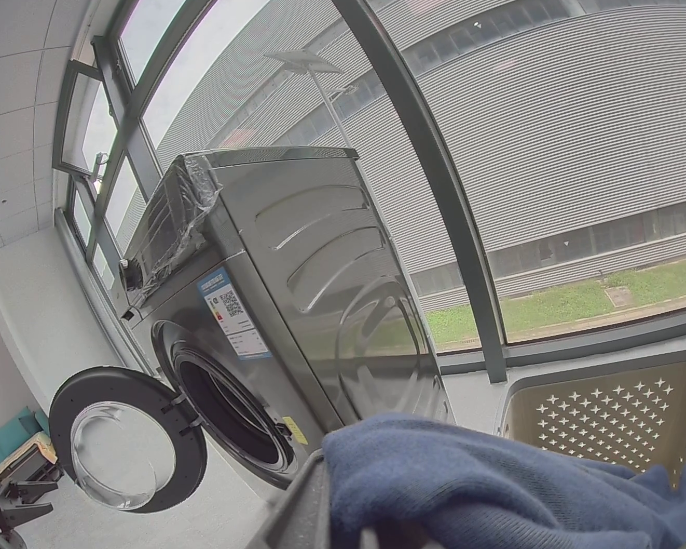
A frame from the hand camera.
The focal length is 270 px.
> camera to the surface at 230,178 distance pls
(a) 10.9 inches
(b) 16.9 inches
a
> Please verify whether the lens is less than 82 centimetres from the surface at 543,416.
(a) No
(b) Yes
b
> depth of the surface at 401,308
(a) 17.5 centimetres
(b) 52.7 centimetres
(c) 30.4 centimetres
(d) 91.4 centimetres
b
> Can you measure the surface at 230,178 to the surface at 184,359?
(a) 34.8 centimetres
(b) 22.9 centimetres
a
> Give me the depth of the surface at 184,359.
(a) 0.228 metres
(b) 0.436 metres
b
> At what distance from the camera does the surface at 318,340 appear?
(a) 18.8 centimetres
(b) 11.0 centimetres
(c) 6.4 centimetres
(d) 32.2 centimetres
d
